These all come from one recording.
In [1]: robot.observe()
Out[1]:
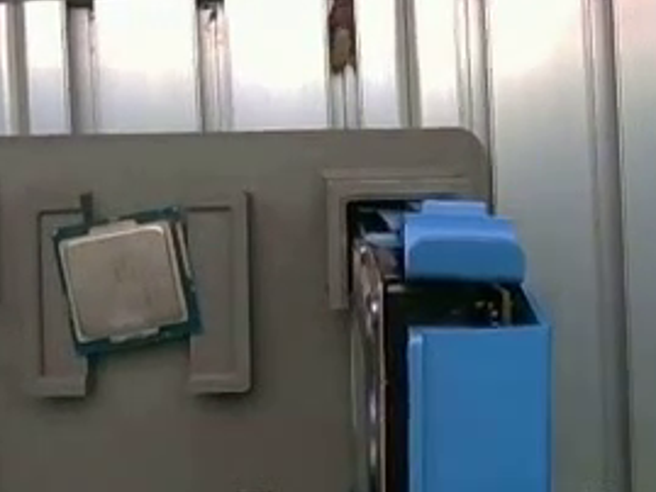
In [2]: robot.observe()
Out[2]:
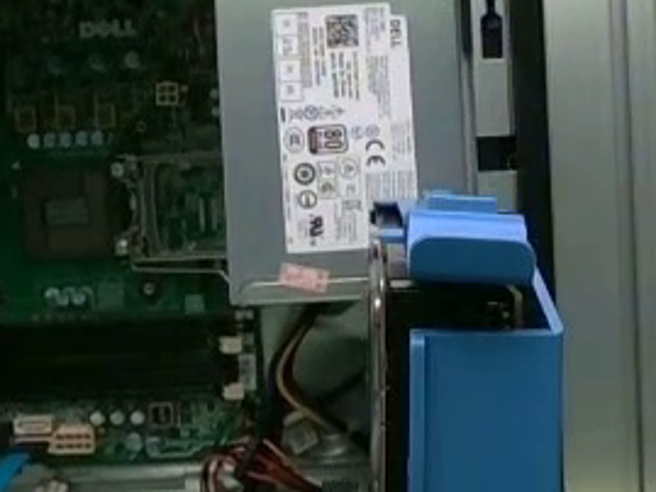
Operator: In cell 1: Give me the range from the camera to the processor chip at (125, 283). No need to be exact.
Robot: 281 millimeters.
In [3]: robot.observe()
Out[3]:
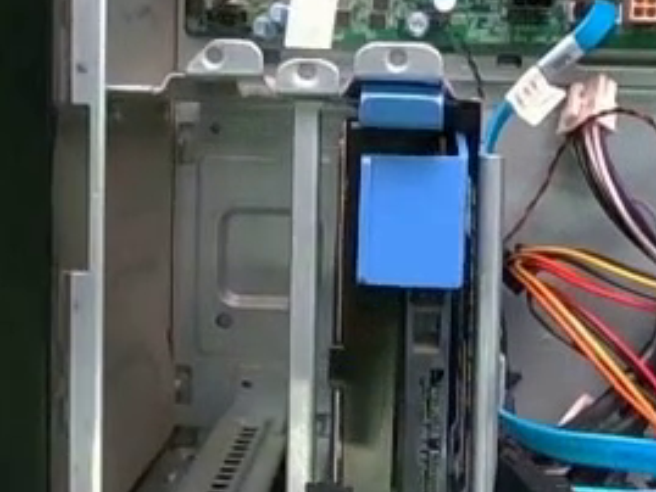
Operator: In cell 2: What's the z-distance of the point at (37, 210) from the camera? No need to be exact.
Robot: 452 millimeters.
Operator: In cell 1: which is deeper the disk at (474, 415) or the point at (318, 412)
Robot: The point at (318, 412).
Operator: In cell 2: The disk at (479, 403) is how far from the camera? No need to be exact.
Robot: 126 millimeters.
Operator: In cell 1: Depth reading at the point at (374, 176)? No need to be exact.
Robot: 283 millimeters.
